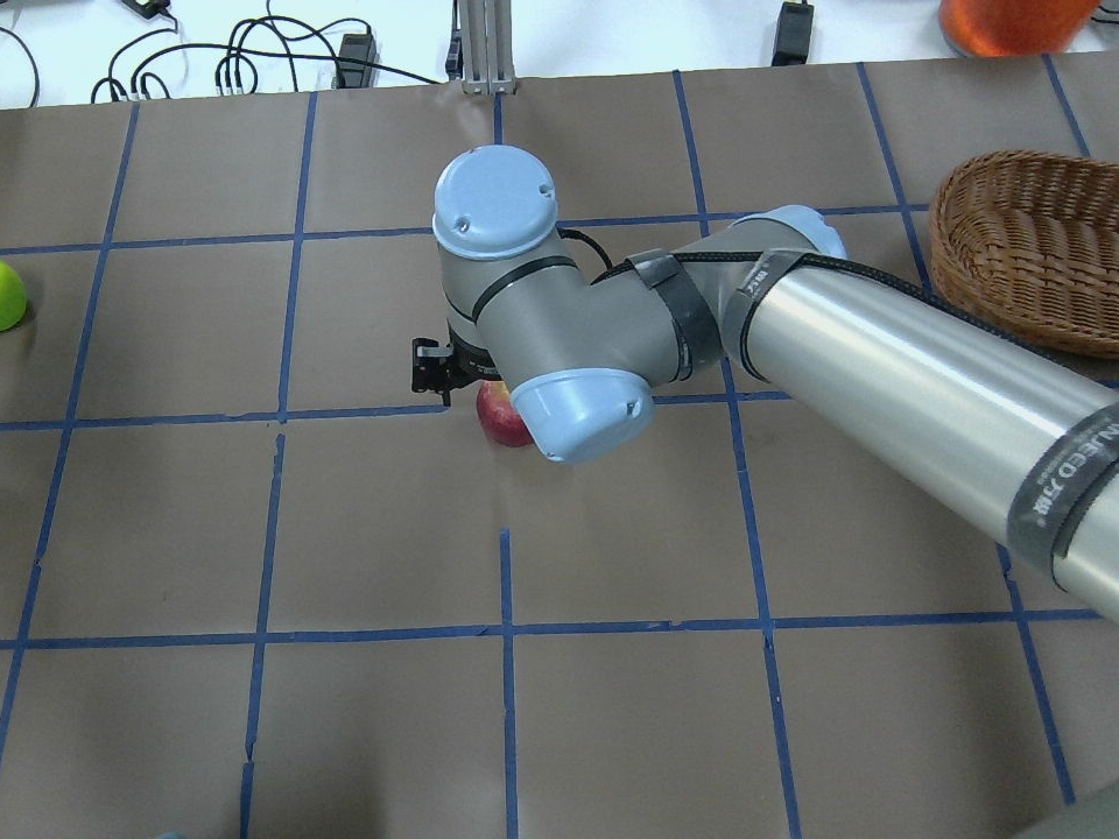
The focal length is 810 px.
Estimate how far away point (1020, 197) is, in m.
0.929
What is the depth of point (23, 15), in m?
1.302
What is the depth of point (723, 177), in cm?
99.4
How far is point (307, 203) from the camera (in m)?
1.011
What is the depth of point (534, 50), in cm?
121.2
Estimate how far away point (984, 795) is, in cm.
70.8
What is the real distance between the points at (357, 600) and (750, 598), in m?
0.382
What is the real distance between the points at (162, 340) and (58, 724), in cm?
41.8
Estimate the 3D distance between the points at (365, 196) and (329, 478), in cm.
37.2
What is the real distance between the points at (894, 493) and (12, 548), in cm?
90.8
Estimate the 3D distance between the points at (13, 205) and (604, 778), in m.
0.976
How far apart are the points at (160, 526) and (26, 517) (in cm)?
14.9
